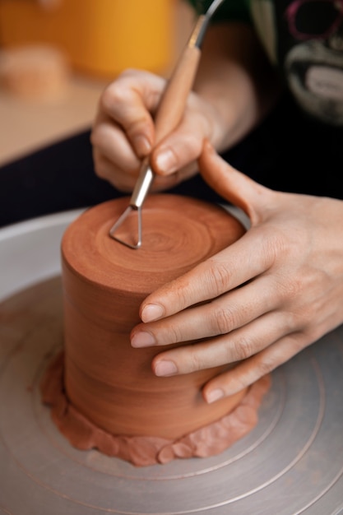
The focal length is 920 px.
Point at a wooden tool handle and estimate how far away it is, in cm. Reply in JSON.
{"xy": [177, 93], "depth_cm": 54.9}
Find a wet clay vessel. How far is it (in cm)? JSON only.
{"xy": [106, 320], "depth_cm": 49.1}
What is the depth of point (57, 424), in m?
0.535
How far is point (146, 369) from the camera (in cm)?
49.6
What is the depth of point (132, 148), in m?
0.555
